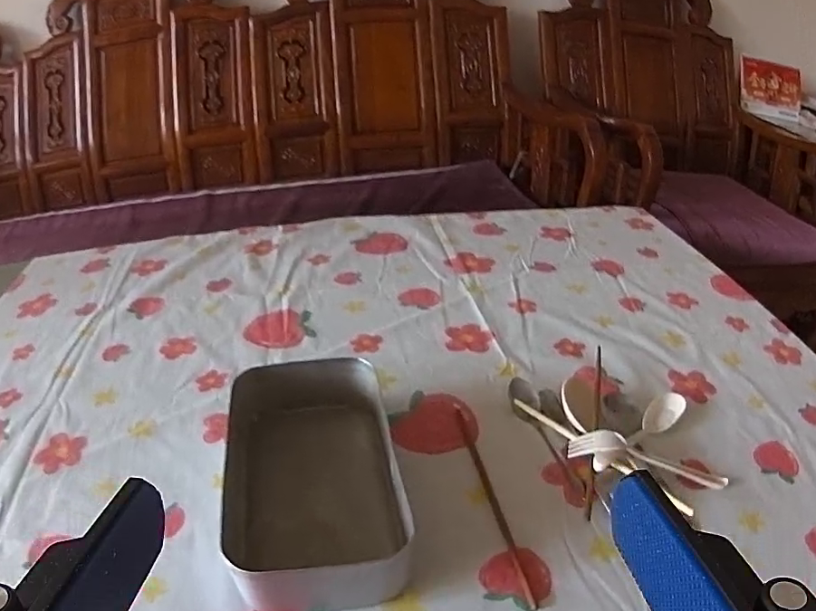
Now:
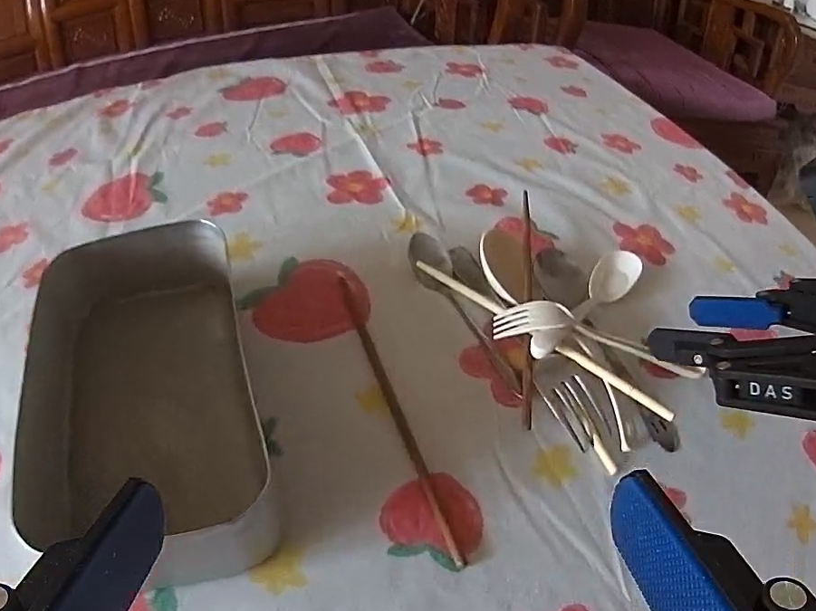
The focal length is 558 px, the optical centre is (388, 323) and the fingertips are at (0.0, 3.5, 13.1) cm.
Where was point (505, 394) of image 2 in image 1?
[574, 497]
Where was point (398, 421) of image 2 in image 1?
[495, 511]
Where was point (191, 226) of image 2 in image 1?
[350, 362]
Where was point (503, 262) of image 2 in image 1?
[578, 402]
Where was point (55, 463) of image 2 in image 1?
[237, 525]
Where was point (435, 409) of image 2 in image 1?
[522, 504]
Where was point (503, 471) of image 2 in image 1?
[568, 549]
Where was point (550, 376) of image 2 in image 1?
[607, 485]
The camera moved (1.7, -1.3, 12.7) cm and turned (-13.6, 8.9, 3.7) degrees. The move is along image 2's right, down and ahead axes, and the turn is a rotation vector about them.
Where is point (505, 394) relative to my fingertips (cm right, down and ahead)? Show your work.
In image 1: (574, 497)
Lens distortion: too large to triangulate
Estimated depth ≈ 31.3 cm
Right of the camera = (x - centre x) * depth / focal length = (505 - 388) * 31.3 / 558 = 6.6 cm
Down from the camera = (y - centre y) * depth / focal length = (394 - 323) * 31.3 / 558 = 4.0 cm
From the fingertips = (right, down, depth) - fingertips = (6.6, 4.0, 31.3) - (0.0, 3.5, 13.1) = (6.6, 0.5, 18.2) cm
Between the fingers? no
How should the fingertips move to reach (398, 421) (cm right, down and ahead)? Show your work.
In image 1: (495, 511)
Lens distortion: too large to triangulate
Estimated depth ≈ 29.7 cm
Right of the camera = (x - centre x) * depth / focal length = (398 - 388) * 29.7 / 558 = 0.5 cm
Down from the camera = (y - centre y) * depth / focal length = (421 - 323) * 29.7 / 558 = 5.2 cm
From the fingertips = (right, down, depth) - fingertips = (0.5, 5.2, 29.7) - (0.0, 3.5, 13.1) = (0.5, 1.7, 16.6) cm
Between the fingers? no
